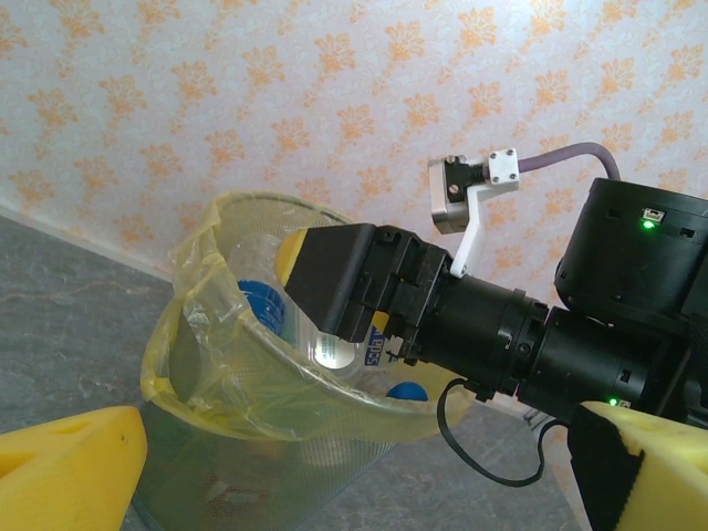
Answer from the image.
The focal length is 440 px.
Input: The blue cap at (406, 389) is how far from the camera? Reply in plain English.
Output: The camera sees the blue cap at (406, 389) at a depth of 34.3cm.
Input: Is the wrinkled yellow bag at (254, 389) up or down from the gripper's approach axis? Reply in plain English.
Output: To aim directly at the wrinkled yellow bag at (254, 389), the end effector must shift, in its own frame, down.
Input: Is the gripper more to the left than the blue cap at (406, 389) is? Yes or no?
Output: Yes.
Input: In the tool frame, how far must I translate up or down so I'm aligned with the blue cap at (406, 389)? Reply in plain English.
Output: The up/down move of the end effector in its own frame that lines it up with the blue cap at (406, 389) is 16.5cm down.
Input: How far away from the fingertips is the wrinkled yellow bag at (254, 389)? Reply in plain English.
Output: The distance separating the wrinkled yellow bag from the fingertips is 19.9cm.
